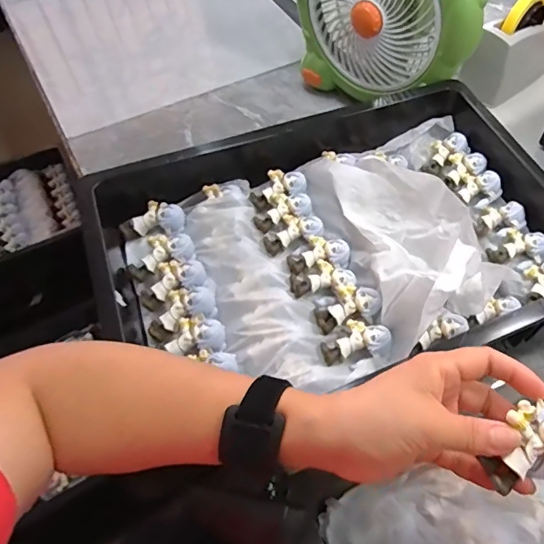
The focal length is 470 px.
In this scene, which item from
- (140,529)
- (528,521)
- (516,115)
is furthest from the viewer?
(140,529)

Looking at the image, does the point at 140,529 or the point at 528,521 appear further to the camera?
the point at 140,529

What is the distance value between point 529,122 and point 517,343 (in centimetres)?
35.9

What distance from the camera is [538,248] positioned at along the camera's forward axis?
44.4cm

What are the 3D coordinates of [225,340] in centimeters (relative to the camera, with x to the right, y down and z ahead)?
(-3.8, 6.0, 44.4)

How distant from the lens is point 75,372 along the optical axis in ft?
1.071

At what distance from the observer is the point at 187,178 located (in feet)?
1.844

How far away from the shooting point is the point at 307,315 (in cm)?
44.3

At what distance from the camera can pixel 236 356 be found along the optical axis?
0.434 metres

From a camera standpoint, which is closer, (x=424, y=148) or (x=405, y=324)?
(x=405, y=324)

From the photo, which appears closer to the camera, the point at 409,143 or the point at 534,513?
the point at 534,513

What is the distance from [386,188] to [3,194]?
59.07 inches

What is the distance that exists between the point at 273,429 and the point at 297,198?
280mm

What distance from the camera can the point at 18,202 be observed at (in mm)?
1622

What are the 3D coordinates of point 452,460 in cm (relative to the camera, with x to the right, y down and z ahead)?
(11.4, 11.7, 28.7)

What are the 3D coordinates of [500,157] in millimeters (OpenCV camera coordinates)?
(267, -135, 505)

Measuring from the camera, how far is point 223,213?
514 mm

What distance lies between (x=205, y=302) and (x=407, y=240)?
20.1 cm

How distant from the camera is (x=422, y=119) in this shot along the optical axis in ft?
1.850

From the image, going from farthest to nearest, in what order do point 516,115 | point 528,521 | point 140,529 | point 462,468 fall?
point 140,529
point 516,115
point 528,521
point 462,468

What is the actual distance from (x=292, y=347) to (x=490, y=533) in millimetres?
212

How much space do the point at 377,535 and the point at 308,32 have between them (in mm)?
590

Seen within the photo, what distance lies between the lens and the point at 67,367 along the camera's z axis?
33.0 cm
